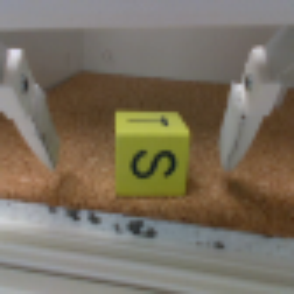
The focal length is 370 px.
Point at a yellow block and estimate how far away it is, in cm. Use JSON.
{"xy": [152, 148], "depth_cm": 17.1}
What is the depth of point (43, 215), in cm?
17.8
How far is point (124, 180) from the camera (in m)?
0.177
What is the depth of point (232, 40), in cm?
42.9
